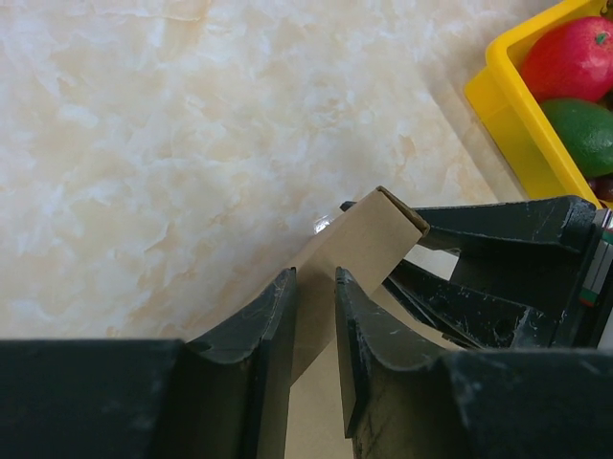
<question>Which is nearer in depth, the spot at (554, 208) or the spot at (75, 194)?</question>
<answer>The spot at (554, 208)</answer>
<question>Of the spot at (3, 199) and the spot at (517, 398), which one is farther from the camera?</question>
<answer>The spot at (3, 199)</answer>
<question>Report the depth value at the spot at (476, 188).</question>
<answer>Approx. 0.342 metres</answer>
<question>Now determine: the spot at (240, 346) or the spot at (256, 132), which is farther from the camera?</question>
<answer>The spot at (256, 132)</answer>
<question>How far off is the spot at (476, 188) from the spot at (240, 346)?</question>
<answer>Approx. 0.321 metres</answer>
